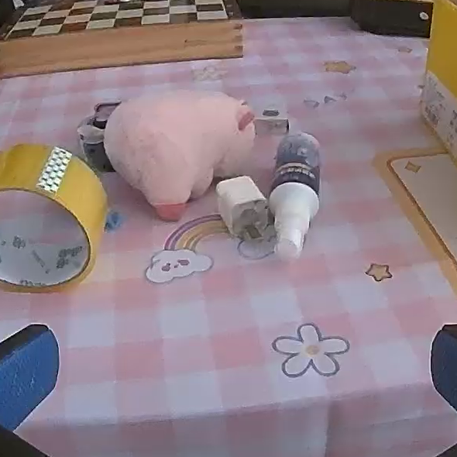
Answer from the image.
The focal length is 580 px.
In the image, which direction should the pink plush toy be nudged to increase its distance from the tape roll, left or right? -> right
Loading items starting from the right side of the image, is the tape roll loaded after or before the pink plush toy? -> after
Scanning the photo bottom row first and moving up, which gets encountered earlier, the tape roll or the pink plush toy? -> the tape roll
